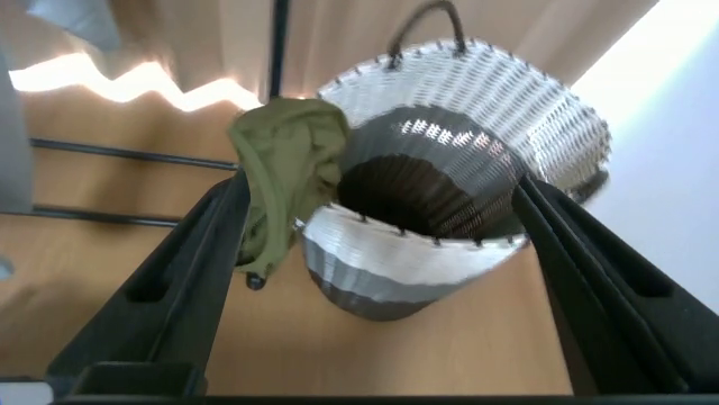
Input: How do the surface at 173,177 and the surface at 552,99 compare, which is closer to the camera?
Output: surface at 552,99
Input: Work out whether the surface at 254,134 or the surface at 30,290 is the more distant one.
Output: surface at 30,290
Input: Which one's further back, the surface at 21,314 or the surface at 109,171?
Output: surface at 109,171
